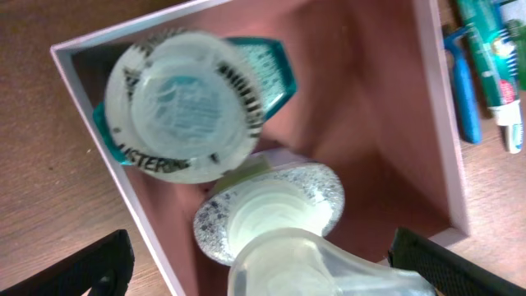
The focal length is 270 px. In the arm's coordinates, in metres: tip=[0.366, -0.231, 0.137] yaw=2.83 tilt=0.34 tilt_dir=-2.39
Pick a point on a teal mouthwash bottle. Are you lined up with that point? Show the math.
Teal mouthwash bottle: at (185, 104)
Where the gripper would land: (247, 200)
Error right in the picture ≈ -0.021 m
Error up in the picture ≈ 0.049 m
Picture right, in the arm's axes = (cos(yaw), sin(yaw)) = (cos(2.83), sin(2.83)) = (-0.952, 0.307)
Picture up, in the arm's axes = (-sin(yaw), cos(yaw)) = (-0.307, -0.952)
Move = error right × picture right + error up × picture up = -0.021 × (-0.952, 0.307) + 0.049 × (-0.307, -0.952) = (0.005, -0.053) m
Goal = tip + move = (0.366, -0.231) + (0.005, -0.053) = (0.371, -0.284) m
Distance to move = √(0.005² + (-0.053)²) = 0.053 m
Lined up (within 0.02 m)? 0.053 ≥ 0.02, so no
